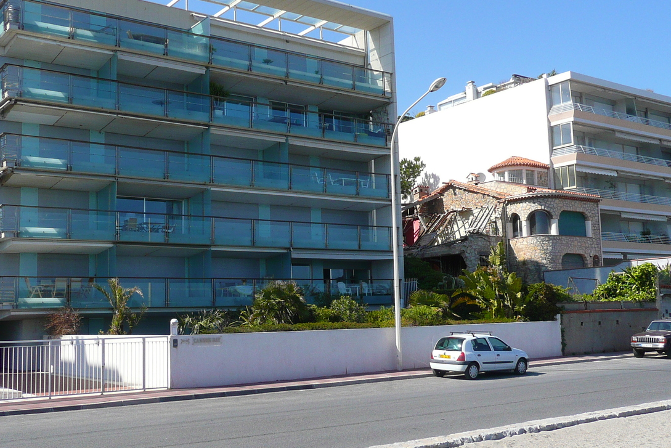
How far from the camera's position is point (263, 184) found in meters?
35.2

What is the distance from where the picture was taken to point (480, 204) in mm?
46573

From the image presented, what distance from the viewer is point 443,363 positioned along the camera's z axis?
24.0 metres

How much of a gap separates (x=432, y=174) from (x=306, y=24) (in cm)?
2002

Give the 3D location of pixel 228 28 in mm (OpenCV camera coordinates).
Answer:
(-5442, -10001, 37339)

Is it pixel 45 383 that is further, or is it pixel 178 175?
pixel 178 175

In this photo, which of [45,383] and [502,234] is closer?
[45,383]

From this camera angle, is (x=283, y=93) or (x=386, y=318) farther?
(x=283, y=93)

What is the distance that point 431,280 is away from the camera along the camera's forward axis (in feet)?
129

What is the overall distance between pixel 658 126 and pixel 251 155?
34321 mm

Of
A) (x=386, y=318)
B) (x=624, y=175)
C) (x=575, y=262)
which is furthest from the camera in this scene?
(x=624, y=175)

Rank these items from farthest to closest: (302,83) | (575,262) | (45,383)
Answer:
(575,262)
(302,83)
(45,383)

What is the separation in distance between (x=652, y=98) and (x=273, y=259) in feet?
113

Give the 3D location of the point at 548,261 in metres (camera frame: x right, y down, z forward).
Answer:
(12.13, 2.14, 42.89)

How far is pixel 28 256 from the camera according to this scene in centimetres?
2953

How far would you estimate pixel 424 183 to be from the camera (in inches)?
2251

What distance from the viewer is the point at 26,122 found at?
30.4m

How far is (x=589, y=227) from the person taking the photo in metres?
45.3

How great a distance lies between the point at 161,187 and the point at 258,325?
9621 mm

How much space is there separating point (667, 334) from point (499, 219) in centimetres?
1567

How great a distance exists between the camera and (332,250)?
1433 inches

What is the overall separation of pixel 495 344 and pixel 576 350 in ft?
34.6

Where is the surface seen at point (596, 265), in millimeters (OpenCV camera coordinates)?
(15658, 2468, 45188)
